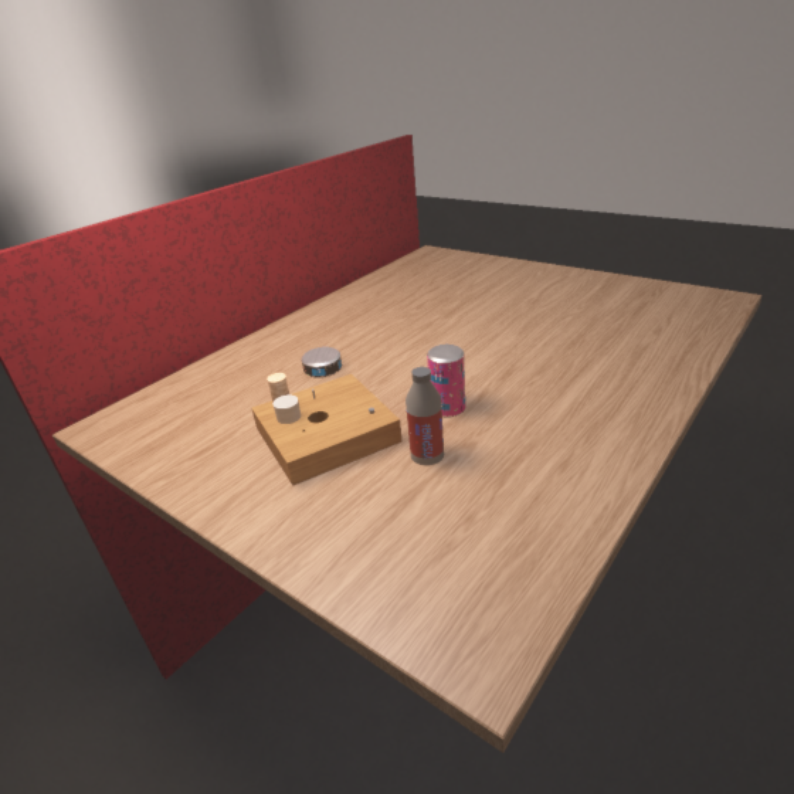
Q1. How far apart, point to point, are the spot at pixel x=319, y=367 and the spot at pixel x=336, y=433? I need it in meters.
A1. 0.282

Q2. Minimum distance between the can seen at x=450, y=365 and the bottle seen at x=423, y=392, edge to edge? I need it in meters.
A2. 0.082

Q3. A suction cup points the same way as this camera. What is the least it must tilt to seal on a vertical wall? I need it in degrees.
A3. 32

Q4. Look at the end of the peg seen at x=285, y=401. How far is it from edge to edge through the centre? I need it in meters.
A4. 0.044

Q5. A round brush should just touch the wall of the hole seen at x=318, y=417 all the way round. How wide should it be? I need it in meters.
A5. 0.037

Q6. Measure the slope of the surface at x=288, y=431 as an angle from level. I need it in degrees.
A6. 0

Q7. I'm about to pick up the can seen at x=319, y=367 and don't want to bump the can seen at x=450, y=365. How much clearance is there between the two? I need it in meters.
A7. 0.248

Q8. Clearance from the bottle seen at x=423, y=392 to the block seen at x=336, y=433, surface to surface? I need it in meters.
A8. 0.031

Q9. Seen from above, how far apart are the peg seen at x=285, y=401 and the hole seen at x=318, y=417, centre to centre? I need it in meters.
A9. 0.053

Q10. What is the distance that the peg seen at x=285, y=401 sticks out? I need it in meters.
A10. 0.033

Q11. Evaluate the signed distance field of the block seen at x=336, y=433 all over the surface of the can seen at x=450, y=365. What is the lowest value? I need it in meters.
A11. 0.089

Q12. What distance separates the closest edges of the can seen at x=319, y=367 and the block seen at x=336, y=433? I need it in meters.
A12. 0.096

